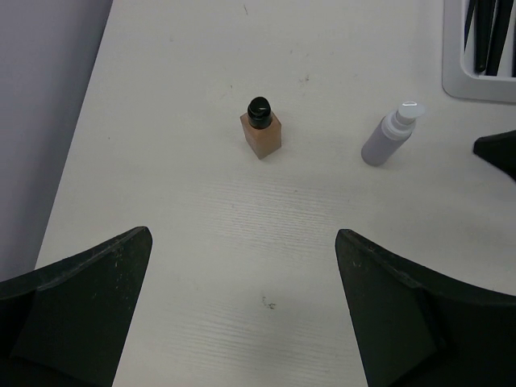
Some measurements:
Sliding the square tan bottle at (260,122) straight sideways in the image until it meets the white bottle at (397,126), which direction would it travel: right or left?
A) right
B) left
A

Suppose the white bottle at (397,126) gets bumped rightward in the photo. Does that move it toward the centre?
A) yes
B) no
B

